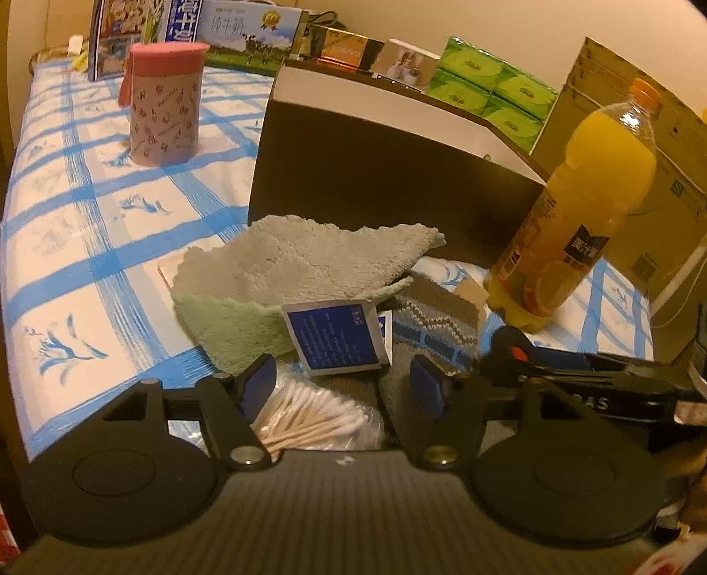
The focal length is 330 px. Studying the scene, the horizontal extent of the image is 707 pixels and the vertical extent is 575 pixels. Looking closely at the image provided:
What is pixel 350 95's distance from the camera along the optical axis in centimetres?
42.3

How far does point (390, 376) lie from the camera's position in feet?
0.607

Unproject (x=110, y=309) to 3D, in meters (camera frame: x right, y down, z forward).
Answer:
(-0.161, 0.020, 0.183)

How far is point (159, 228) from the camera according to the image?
0.819 ft

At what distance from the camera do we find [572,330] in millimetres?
329

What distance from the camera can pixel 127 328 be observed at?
18.0cm

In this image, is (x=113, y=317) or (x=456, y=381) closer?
(x=456, y=381)

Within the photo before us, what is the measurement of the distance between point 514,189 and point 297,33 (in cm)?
71.7

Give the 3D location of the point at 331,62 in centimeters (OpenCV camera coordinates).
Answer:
(-3.5, -54.7, 69.8)

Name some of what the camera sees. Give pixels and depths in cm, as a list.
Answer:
- orange bottle (569,212): 22.8 cm
- dark box (375,186): 26.7 cm
- green towel (283,266): 20.2 cm

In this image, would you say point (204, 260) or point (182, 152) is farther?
point (182, 152)

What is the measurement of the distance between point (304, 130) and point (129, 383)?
20.8 cm

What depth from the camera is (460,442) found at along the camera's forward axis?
2.43 inches

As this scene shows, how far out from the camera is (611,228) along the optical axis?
21.4 cm

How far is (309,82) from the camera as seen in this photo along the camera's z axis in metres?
0.401

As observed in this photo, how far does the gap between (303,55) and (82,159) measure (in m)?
0.647

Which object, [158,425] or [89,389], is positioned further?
[89,389]

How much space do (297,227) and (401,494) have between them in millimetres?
189
